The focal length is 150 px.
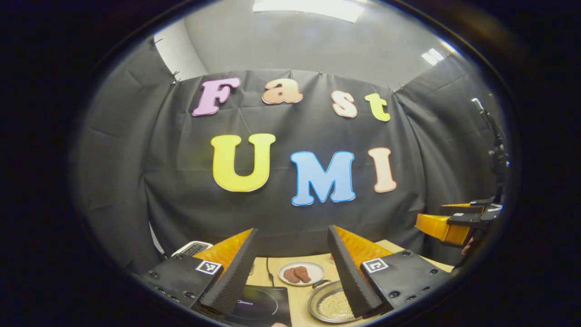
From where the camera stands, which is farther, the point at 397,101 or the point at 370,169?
the point at 397,101

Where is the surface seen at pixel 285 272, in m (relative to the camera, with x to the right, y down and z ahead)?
(-0.017, 0.551, 0.483)

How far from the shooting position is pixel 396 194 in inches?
27.28

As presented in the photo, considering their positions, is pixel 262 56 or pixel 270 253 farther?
pixel 262 56

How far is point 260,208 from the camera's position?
66.4cm

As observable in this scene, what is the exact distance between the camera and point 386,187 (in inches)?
27.61

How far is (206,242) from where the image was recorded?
597mm

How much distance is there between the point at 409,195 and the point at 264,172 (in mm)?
931

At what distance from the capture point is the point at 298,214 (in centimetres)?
67.5

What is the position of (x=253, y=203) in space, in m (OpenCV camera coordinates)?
(-0.176, 0.213, 0.662)

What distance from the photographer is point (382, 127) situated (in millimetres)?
787

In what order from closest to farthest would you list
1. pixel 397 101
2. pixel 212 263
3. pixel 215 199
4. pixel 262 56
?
pixel 212 263
pixel 215 199
pixel 397 101
pixel 262 56

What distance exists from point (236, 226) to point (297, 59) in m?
2.483

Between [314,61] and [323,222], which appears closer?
[323,222]

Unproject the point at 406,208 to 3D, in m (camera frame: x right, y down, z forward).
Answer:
(0.776, 0.326, 0.681)

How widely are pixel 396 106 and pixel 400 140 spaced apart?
38.5cm

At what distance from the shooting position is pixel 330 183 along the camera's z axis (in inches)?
27.23

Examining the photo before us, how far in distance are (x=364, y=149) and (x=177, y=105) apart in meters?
1.255

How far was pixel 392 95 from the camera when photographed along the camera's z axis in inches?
36.43

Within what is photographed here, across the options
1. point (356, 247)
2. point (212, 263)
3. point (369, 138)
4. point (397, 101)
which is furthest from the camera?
point (397, 101)

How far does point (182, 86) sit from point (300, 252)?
1.642m

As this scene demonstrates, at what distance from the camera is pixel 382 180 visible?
70.4 centimetres

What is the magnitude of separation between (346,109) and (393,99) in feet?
2.054
